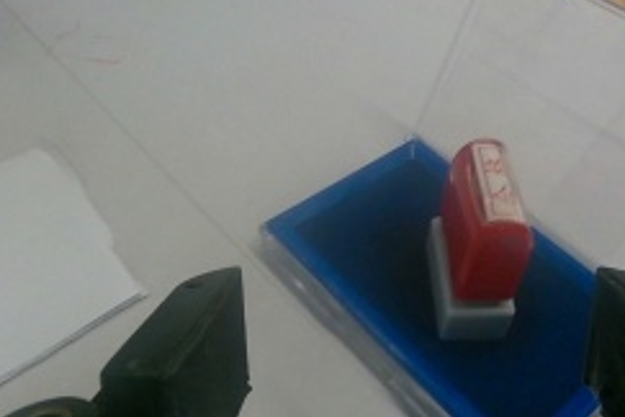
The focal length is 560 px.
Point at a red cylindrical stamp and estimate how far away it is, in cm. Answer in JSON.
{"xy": [487, 230], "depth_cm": 15.9}
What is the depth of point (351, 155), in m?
0.271
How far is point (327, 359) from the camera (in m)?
0.206
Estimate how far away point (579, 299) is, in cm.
20.7
